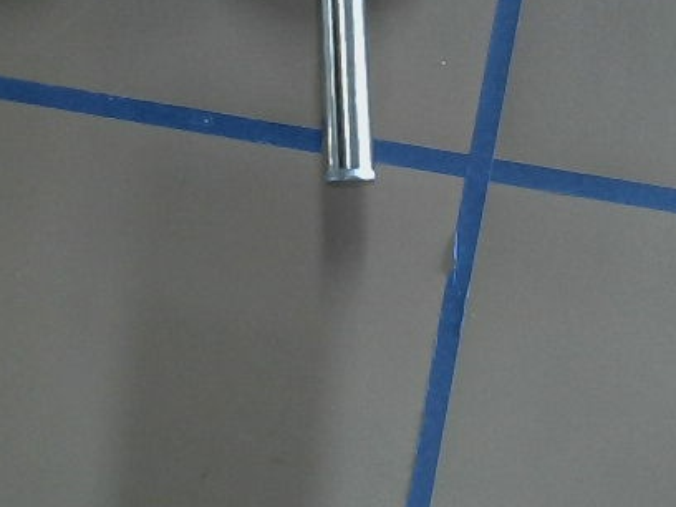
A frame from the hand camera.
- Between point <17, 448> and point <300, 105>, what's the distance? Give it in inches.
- 8 inches
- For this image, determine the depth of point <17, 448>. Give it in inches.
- 13 inches
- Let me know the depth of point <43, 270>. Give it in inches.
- 13 inches
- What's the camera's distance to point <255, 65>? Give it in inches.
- 13 inches
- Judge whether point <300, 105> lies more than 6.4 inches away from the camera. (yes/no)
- yes
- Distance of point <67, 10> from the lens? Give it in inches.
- 13 inches
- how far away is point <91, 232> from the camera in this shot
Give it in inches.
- 13 inches
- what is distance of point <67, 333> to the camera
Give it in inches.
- 13 inches
